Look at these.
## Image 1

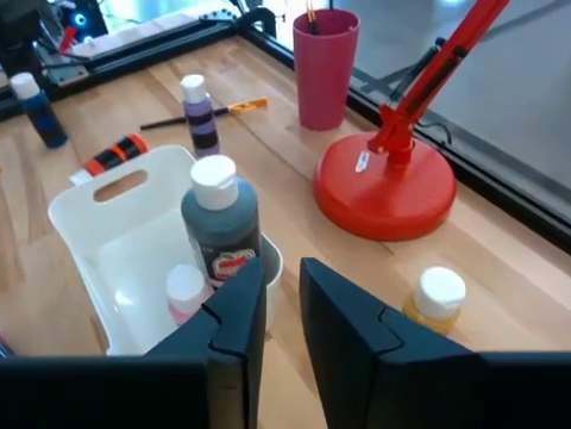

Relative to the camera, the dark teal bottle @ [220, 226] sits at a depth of 23.2 centimeters.
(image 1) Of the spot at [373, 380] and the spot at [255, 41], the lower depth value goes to the spot at [373, 380].
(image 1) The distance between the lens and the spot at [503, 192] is 41.2 centimeters.
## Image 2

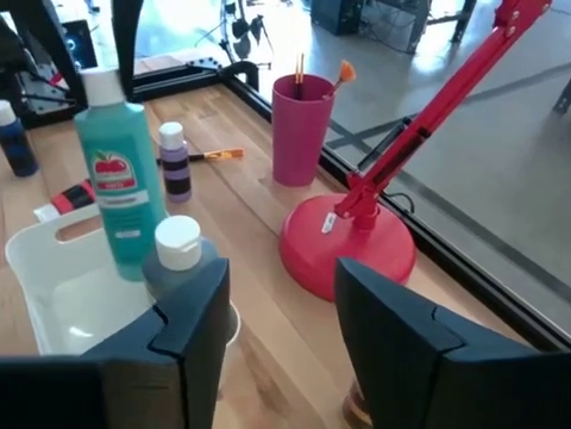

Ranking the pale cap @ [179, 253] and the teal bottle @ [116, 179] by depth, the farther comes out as the teal bottle.
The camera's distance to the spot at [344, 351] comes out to 36.2 centimeters.
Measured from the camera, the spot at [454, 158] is 212.8 centimeters away.
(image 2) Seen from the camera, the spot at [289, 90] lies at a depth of 49.2 centimeters.
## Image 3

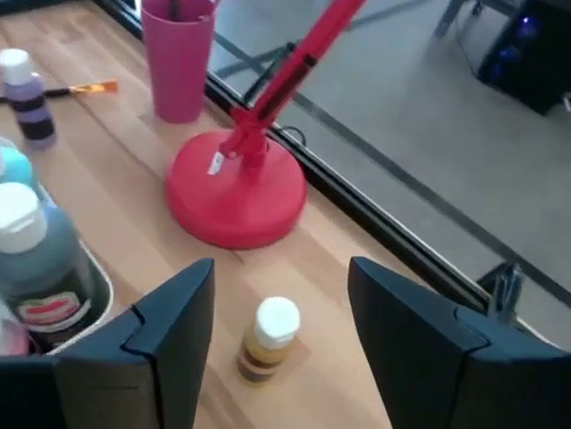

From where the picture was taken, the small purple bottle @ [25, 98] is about 34.7 centimeters away.
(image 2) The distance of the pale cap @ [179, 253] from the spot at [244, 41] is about 248.9 centimeters.
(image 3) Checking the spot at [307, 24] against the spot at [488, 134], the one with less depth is the spot at [488, 134].
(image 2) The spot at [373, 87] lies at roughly 273.1 centimeters from the camera.
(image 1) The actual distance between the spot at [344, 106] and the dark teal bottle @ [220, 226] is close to 33.0 centimeters.
